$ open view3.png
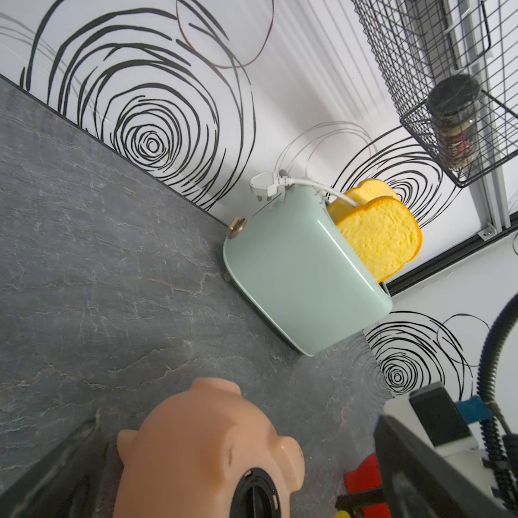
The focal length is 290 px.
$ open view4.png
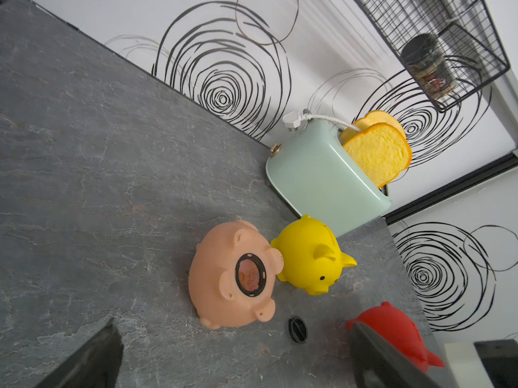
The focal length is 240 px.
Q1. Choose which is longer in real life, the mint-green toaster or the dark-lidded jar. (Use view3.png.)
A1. the mint-green toaster

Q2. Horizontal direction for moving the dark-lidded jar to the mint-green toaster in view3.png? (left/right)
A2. left

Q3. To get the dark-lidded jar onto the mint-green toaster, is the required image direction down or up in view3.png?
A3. down

